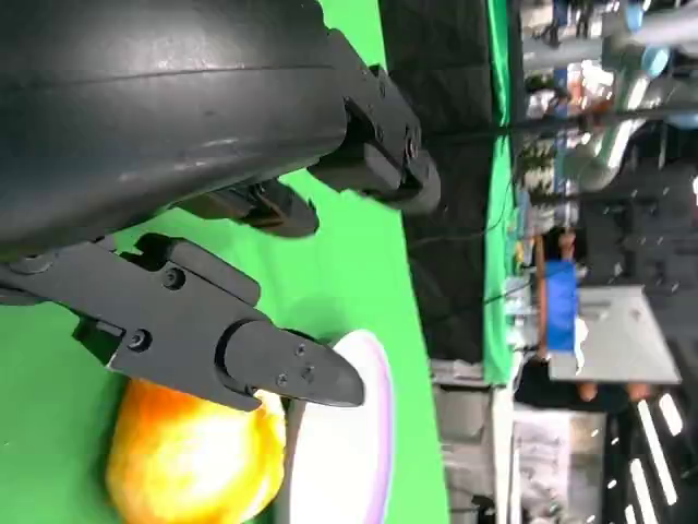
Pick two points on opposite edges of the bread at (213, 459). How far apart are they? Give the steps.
True span ≈ 7.7 cm
Edges: (109, 449), (282, 466)
Span in pixels = √((282 - 109)² + (466 - 449)²) = 174 px
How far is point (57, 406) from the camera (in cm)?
15.4
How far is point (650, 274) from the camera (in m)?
2.259
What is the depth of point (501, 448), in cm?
140.1
